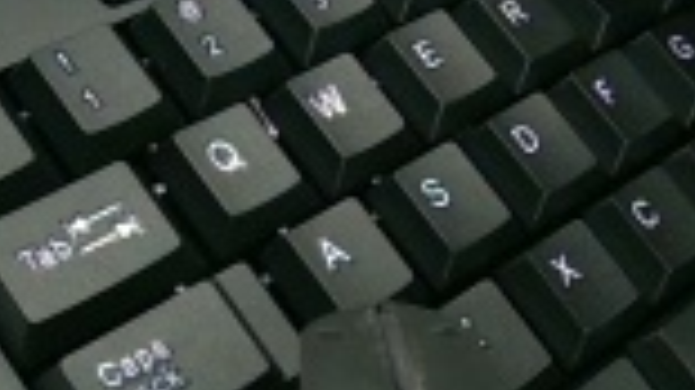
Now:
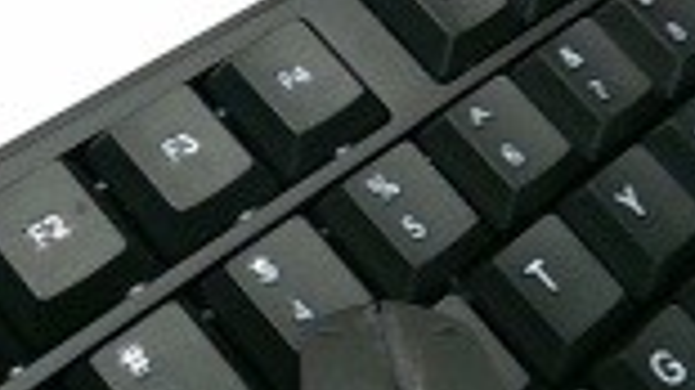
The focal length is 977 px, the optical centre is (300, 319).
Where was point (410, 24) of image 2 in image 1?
out of view
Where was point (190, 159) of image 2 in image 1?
out of view
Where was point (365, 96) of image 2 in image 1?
out of view
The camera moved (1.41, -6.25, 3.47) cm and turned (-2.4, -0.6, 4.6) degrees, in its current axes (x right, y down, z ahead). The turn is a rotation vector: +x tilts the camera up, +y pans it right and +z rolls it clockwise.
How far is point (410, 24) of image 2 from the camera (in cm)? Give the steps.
In image 1: out of view, so can't triangulate
Depth ≈ 13.5 cm
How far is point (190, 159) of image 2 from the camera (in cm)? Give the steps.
In image 1: out of view, so can't triangulate
Depth ≈ 11.7 cm
